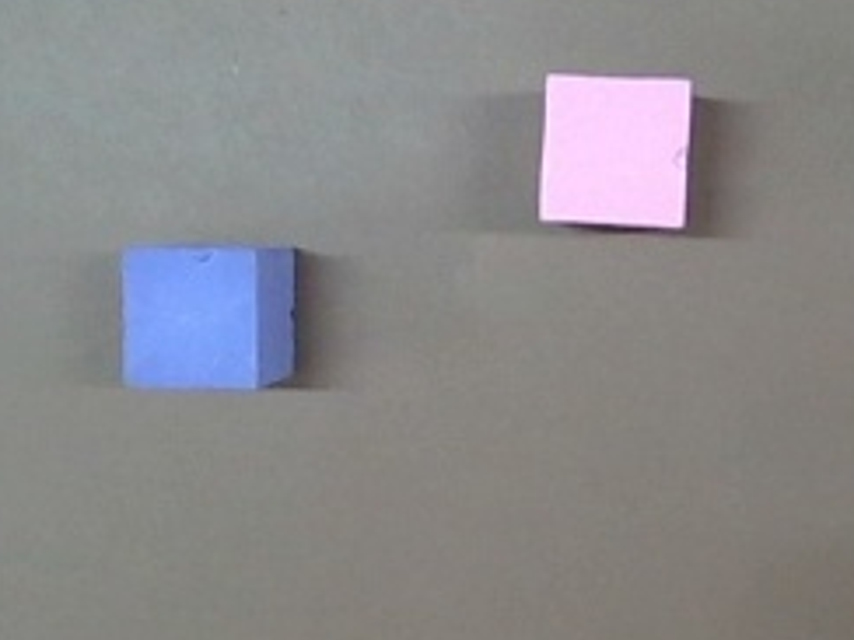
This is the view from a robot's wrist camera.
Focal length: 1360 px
**Determine the physical width of the pink block seen at 617,134. Tell me briefly.**
For the pink block seen at 617,134, the width is 5.9 centimetres.

**Please report the distance between the lens and the pink block seen at 617,134. Tell me briefly.**
From the lens, the pink block seen at 617,134 is about 55.4 centimetres away.

